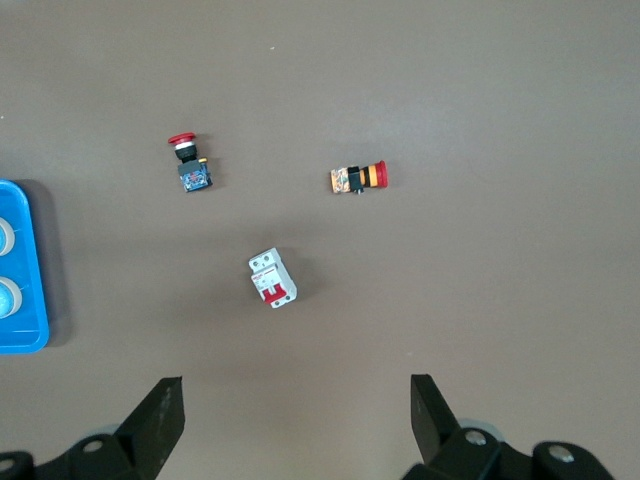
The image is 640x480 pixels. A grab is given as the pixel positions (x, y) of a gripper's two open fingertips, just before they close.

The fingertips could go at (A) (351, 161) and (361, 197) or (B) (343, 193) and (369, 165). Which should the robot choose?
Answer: A

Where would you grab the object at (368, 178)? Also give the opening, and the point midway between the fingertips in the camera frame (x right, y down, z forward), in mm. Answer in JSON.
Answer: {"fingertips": [[355, 159], [362, 199]], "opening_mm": 58, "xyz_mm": [52, -89, 553]}

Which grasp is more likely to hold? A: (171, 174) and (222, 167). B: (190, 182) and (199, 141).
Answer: A

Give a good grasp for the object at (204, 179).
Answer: [[175, 167], [214, 156]]

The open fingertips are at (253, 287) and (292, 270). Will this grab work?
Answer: Yes

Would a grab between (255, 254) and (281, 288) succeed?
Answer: No

